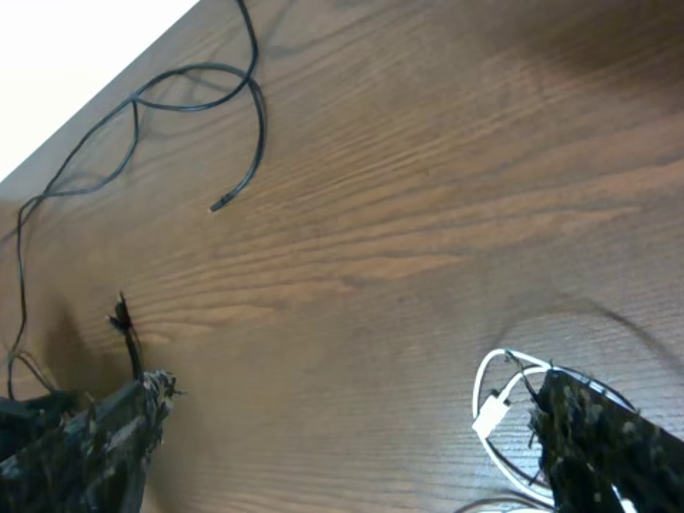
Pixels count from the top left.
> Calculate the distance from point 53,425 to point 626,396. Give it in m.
0.596
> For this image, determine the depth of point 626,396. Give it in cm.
26.7
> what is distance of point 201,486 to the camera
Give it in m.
0.469
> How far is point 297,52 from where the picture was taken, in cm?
41.5
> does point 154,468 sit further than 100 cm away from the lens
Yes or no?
no
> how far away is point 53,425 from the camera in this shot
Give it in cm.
54.7
